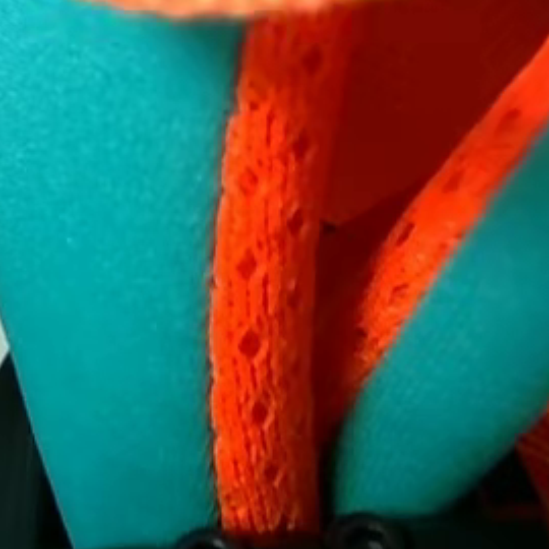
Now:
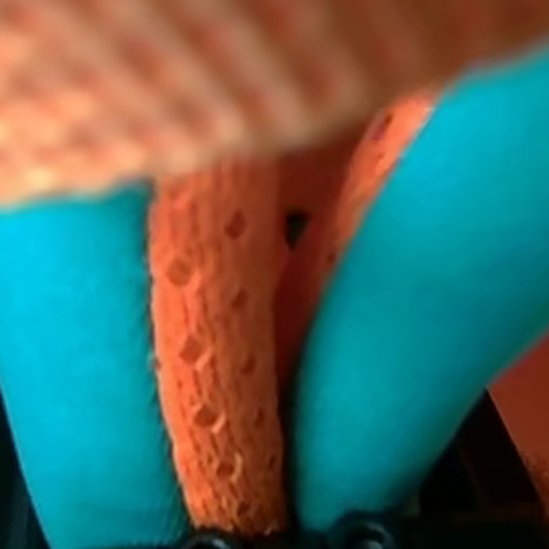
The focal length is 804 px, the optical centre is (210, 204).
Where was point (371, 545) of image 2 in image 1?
on the gripper
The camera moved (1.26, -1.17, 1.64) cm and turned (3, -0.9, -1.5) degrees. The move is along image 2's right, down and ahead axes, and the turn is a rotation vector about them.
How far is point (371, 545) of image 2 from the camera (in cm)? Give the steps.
Match in image 1: it moves with the camera, so can't triangulate
Depth by eye ≈ 6.6 cm
